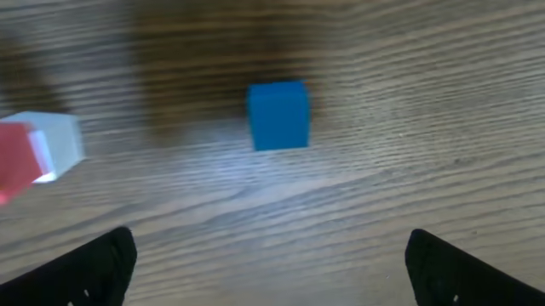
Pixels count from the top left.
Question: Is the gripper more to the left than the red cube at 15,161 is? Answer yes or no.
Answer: no

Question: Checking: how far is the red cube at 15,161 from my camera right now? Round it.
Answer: around 11 cm

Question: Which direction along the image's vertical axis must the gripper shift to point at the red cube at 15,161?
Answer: up

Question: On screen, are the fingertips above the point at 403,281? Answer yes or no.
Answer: yes

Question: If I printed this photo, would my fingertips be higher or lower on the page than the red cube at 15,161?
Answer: lower

